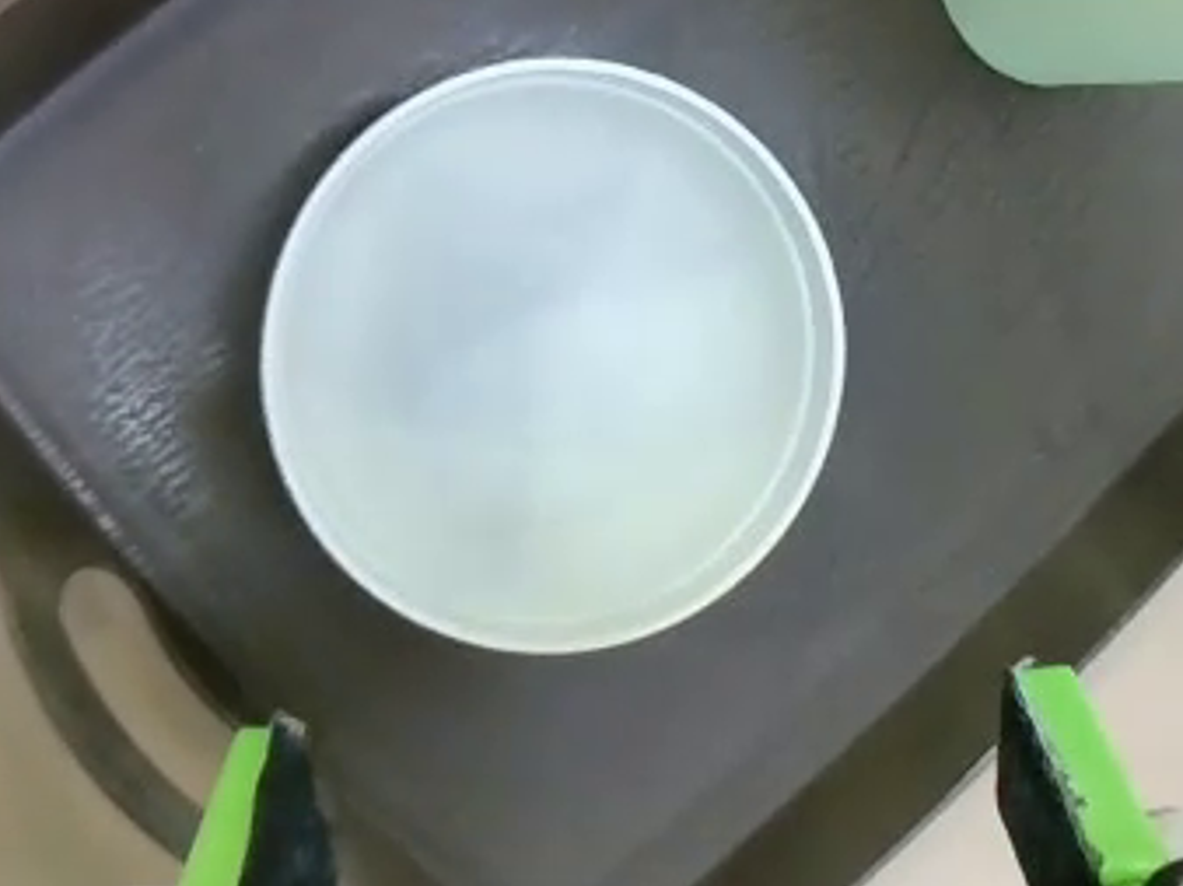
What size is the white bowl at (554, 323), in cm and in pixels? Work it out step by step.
Physical size ≈ 11.4 cm
Edges: (553, 61), (553, 653)
Apparent size = 653 - 61 = 592 px
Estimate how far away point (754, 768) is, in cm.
31.7
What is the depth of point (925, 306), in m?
0.326
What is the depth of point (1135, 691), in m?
0.371
